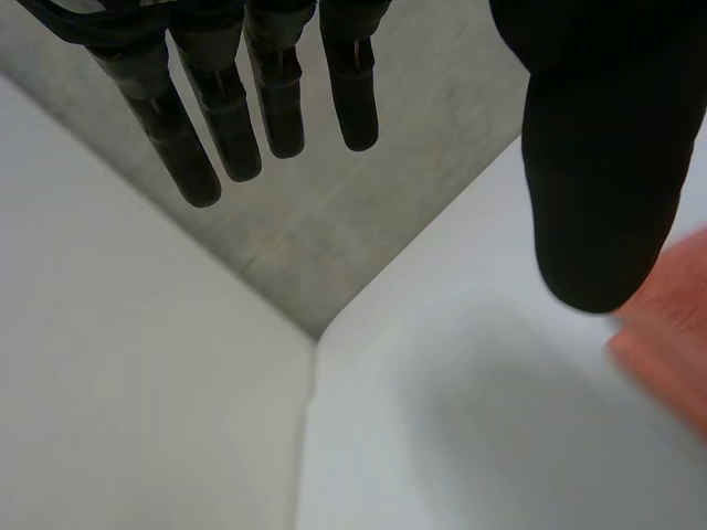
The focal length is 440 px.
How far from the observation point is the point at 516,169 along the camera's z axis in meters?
0.466

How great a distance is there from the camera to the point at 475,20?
1.674 ft

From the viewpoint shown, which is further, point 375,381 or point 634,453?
point 375,381

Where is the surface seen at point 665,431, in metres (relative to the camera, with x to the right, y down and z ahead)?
(0.109, 0.057, 0.150)

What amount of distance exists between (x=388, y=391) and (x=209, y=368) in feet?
0.540

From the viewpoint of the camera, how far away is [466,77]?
0.528 m

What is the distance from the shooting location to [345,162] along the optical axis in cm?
55.1

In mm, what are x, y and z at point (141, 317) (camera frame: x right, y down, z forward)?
(-185, 43, 376)

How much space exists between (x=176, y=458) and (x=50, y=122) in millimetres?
449

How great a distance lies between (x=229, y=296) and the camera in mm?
525

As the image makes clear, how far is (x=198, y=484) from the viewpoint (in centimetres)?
28.5

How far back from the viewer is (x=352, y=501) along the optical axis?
0.262 metres

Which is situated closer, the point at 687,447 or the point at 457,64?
the point at 687,447

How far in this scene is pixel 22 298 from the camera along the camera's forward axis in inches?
11.70

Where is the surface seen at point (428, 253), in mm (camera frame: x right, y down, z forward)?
(83, -17, 492)

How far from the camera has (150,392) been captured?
317 millimetres

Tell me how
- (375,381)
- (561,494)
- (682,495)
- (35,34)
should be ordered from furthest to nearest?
(35,34), (375,381), (561,494), (682,495)

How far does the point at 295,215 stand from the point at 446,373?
0.341 meters

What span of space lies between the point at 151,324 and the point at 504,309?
29.3cm

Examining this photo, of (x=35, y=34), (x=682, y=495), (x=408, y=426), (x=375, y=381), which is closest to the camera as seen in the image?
(x=682, y=495)

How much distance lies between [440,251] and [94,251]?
1.114 feet

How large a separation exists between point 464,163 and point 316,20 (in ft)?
0.814
